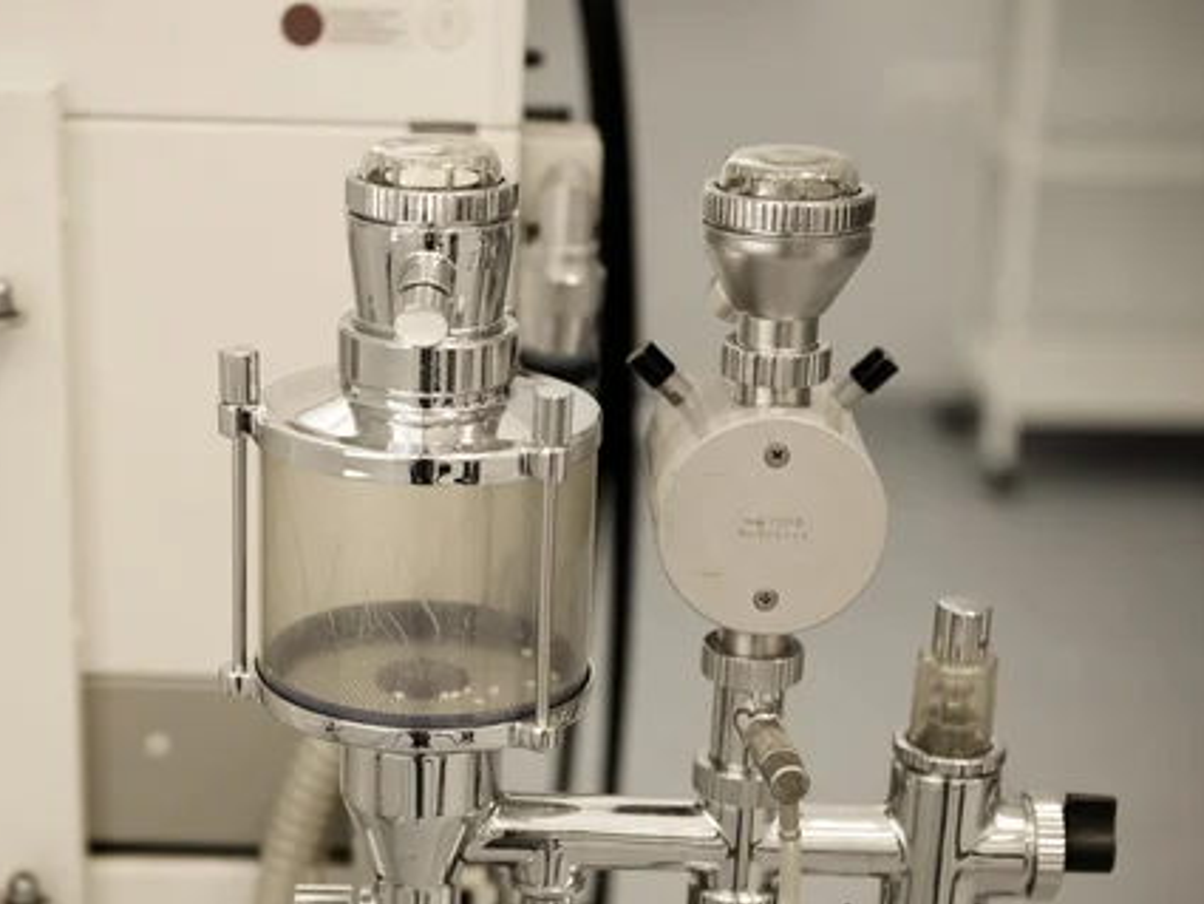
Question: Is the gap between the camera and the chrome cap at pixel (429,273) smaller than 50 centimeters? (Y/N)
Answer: N

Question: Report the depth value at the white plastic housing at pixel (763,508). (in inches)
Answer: 49.1 inches

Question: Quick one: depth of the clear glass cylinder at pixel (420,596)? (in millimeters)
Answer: 1214 millimeters

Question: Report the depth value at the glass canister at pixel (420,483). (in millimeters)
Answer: 1185 millimeters

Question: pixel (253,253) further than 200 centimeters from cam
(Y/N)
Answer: N

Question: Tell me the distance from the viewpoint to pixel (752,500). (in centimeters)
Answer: 124.6 centimeters

